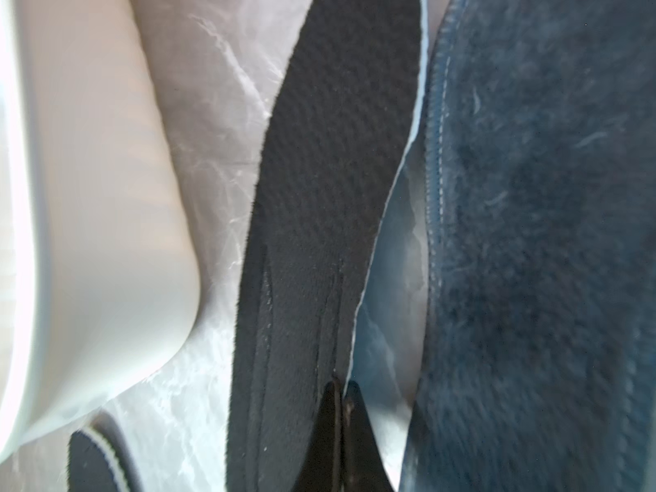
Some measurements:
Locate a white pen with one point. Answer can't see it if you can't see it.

can't see it

distance camera the spot at pixel 457,334
Use a full sentence.

The distance from the camera to the spot at pixel 457,334 is 3.5 in.

Give the pixel coordinates of a dark grey insole. Answer can't see it if you can't see it.

553,256

